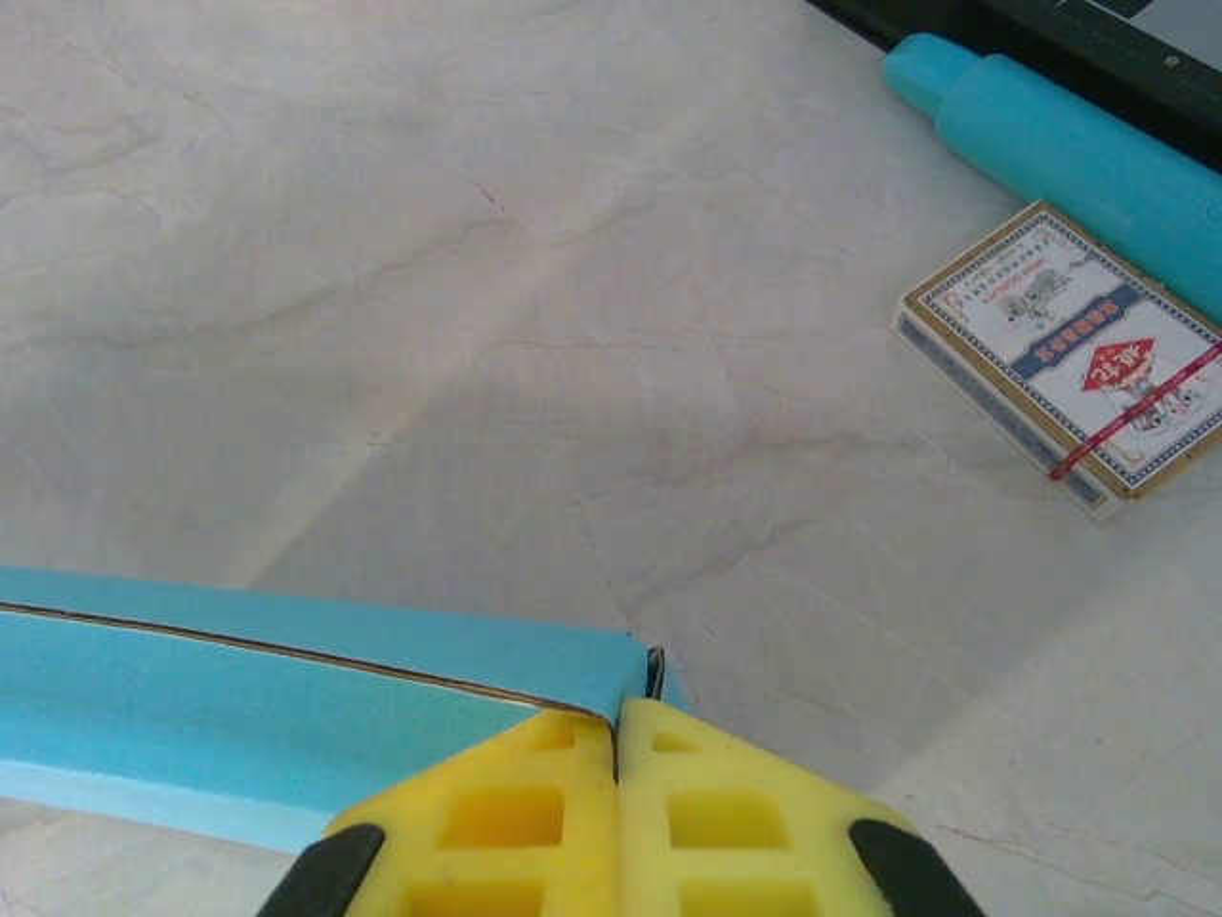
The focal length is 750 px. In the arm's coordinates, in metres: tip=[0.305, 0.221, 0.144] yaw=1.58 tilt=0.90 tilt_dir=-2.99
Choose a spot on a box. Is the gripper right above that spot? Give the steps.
Box: at (1041, 325)
Where the gripper would land: (693, 776)
Offset right in the picture ≈ 0.113 m
Offset up in the picture ≈ 0.123 m
Picture right, in the arm's axes = (cos(yaw), sin(yaw)) = (cos(1.58), sin(1.58)) = (-0.009, 1.000)
Picture up, in the arm's axes = (-sin(yaw), cos(yaw)) = (-1.000, -0.009)
Move = offset right × picture right + offset up × picture up = 0.113 × (-0.009, 1.000) + 0.123 × (-1.000, -0.009) = (-0.124, 0.112) m
Target = tip + move = (0.305, 0.221) + (-0.124, 0.112) = (0.181, 0.333) m
Distance to move = √((-0.124)² + 0.112²) = 0.167 m
Lined up (within 0.02 m)? 0.167 ≥ 0.02, so no
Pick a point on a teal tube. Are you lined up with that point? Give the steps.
Teal tube: at (1041, 142)
Where the gripper would land: (693, 776)
Offset right in the picture ≈ 0.124 m
Offset up in the picture ≈ 0.185 m
Picture right, in the arm's axes = (cos(yaw), sin(yaw)) = (cos(1.58), sin(1.58)) = (-0.009, 1.000)
Picture up, in the arm's axes = (-sin(yaw), cos(yaw)) = (-1.000, -0.009)
Move = offset right × picture right + offset up × picture up = 0.124 × (-0.009, 1.000) + 0.185 × (-1.000, -0.009) = (-0.186, 0.122) m
Target = tip + move = (0.305, 0.221) + (-0.186, 0.122) = (0.119, 0.343) m
Distance to move = √((-0.186)² + 0.122²) = 0.222 m
Lined up (within 0.02 m)? 0.222 ≥ 0.02, so no
